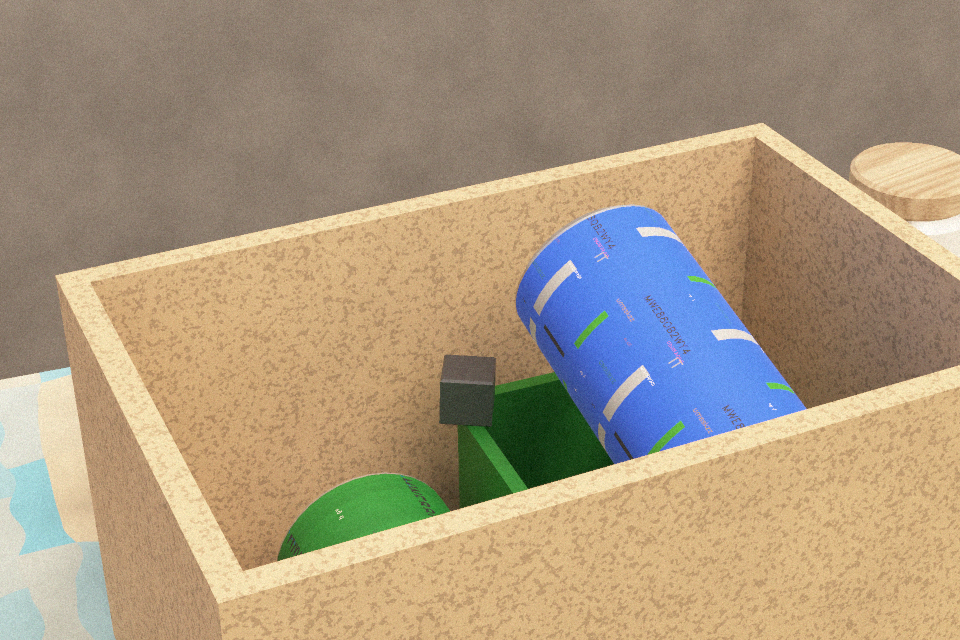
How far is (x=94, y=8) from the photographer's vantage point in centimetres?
110.0

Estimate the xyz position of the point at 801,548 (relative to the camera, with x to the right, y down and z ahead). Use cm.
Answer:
(10.4, 7.4, 55.2)

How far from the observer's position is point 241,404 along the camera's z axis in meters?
0.666

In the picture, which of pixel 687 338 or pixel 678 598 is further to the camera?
pixel 687 338

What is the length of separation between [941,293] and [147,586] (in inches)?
11.78

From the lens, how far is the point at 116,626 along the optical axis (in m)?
0.691

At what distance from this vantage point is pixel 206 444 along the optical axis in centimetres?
66.8

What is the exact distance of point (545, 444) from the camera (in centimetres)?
71.1

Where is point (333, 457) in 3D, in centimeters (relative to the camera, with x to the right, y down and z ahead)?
(-6.0, 5.6, 69.8)

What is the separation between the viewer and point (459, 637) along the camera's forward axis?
1.661ft

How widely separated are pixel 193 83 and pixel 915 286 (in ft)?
2.106

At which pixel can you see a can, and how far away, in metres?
[644, 336], 0.588 metres

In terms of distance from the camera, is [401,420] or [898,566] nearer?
[898,566]

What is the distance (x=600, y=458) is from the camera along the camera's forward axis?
72.6 centimetres

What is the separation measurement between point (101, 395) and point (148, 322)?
5.9 cm

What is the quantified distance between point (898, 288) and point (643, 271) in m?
0.107

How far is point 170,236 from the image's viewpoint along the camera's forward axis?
1197 mm

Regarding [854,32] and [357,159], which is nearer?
[357,159]
